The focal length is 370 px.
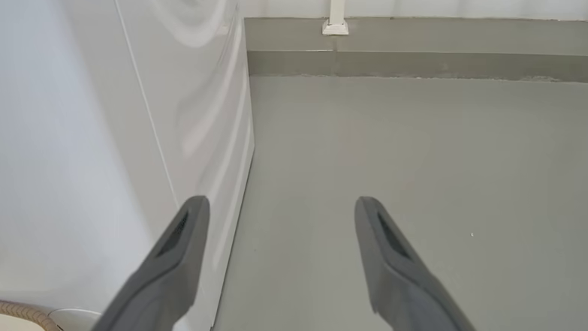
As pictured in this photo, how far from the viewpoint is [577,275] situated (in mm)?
563

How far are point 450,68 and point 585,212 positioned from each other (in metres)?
0.52

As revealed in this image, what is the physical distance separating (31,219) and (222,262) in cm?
28.9

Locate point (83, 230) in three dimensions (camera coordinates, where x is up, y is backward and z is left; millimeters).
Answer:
(-51, -277, 166)

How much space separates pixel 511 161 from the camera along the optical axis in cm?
77.6

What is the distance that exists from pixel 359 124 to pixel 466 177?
0.864 ft

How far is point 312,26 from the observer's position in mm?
1167

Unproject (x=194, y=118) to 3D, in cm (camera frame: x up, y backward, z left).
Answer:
(4.8, -37.8, 10.4)

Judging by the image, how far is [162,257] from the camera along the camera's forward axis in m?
0.08

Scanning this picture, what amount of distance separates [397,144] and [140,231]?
25.81 inches

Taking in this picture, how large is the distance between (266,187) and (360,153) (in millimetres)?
222

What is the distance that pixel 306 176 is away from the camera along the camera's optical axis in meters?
0.74

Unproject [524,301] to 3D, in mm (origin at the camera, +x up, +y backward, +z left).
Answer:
(-193, -531, -326)

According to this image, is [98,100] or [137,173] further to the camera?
[137,173]

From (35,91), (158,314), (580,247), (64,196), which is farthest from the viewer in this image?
(580,247)

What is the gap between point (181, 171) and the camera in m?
0.34

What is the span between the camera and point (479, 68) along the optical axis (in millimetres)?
1032

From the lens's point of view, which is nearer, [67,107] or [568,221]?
[67,107]

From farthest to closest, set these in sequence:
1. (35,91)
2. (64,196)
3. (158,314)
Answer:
1. (64,196)
2. (35,91)
3. (158,314)

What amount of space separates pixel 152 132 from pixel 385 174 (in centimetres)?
55.7

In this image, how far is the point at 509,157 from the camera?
2.570 feet

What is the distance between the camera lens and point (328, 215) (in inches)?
26.08

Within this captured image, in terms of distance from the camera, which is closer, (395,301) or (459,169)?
(395,301)
